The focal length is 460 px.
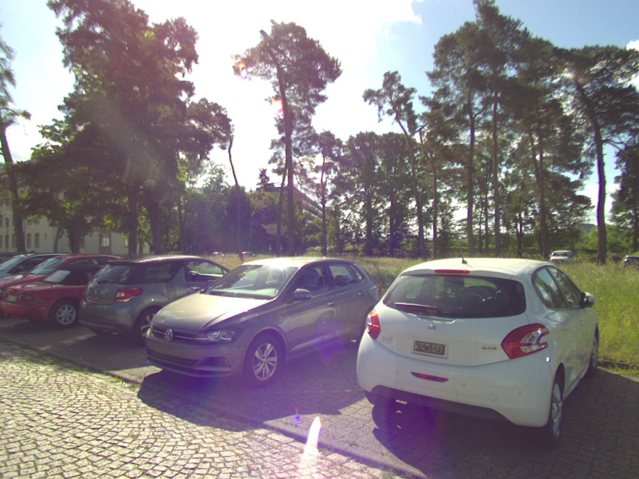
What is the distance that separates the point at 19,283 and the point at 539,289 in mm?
9250

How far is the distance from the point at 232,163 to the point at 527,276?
4775cm

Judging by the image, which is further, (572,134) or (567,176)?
(567,176)

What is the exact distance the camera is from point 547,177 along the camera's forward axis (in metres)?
49.6

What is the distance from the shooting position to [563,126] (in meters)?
41.3

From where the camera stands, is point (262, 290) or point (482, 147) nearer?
point (262, 290)

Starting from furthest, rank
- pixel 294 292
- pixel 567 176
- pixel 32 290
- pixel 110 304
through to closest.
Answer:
pixel 567 176, pixel 32 290, pixel 110 304, pixel 294 292

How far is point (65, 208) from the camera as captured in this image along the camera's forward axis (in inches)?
1507

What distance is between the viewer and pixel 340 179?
2292 inches

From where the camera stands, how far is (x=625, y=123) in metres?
41.8

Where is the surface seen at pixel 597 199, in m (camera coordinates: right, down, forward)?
(23.33, -3.34, 41.88)

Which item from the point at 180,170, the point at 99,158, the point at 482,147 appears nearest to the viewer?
the point at 99,158

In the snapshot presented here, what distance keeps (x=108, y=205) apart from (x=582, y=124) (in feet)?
144

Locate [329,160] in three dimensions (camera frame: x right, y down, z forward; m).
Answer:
(1.06, -9.93, 59.35)

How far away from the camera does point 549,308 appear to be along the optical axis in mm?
3997

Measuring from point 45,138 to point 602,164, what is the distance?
49.4m

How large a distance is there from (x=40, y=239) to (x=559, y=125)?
220 ft

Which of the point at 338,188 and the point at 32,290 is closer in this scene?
the point at 32,290

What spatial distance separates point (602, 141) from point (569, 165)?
14.3 feet

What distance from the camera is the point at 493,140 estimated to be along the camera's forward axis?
3690 centimetres

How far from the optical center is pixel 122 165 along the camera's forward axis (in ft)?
63.4

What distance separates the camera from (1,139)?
103 feet

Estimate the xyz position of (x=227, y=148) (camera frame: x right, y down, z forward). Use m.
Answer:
(-11.15, -10.66, 54.06)
